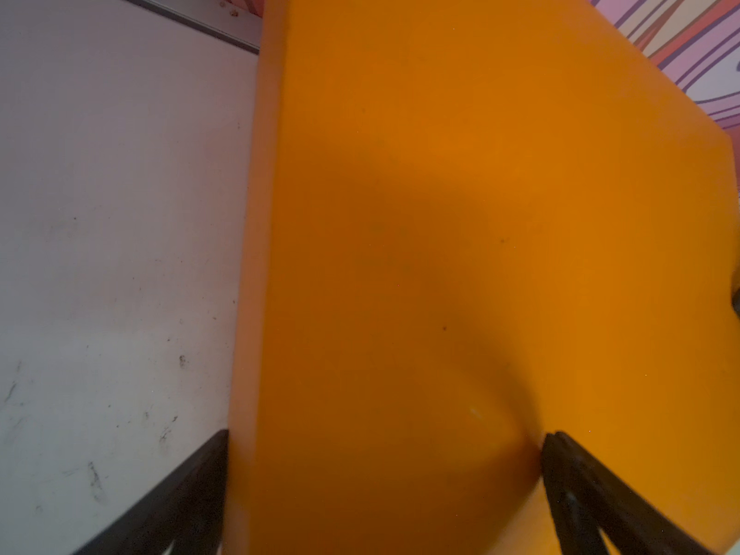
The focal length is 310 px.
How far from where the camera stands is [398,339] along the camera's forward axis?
0.07m

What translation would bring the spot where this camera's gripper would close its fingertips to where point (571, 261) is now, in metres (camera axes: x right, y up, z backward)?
(0.069, 0.055, -0.013)

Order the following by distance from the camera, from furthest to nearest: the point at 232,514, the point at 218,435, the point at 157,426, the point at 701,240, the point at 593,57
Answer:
the point at 701,240 > the point at 157,426 > the point at 593,57 > the point at 218,435 > the point at 232,514

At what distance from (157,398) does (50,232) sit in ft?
0.26

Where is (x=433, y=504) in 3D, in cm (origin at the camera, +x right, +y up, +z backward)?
(1.6, -5.2, -7.6)

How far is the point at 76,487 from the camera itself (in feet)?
0.45

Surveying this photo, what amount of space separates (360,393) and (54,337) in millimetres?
145

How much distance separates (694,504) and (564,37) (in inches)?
7.97

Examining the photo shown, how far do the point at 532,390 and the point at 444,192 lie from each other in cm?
6.3

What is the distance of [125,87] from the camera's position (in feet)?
0.51

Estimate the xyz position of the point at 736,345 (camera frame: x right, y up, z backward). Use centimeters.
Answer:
(23.6, -4.1, -18.9)

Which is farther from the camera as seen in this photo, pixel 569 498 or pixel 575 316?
pixel 575 316

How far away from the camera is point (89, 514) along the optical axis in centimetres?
13.7

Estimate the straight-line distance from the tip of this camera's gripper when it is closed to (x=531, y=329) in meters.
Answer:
0.06

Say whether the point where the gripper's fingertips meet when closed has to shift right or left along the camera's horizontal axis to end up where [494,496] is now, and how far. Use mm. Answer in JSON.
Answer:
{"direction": "right", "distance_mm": 30}

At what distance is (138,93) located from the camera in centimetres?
15.6

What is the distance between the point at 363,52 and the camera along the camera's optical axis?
3.03 inches

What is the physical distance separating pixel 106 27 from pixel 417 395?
0.688 ft

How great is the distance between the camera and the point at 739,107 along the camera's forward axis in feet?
0.86

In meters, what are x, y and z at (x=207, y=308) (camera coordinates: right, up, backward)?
(-0.082, -0.015, -0.163)

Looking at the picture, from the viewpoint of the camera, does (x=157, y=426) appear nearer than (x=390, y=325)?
No

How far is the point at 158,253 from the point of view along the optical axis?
0.15m

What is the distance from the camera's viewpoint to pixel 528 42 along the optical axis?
4.18 inches

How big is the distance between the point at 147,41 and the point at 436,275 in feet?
0.61

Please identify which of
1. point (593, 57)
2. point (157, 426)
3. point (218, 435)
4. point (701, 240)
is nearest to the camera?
point (218, 435)

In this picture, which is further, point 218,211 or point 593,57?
point 218,211

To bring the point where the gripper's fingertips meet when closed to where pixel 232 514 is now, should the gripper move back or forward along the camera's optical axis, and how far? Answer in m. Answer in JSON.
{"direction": "back", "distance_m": 0.025}
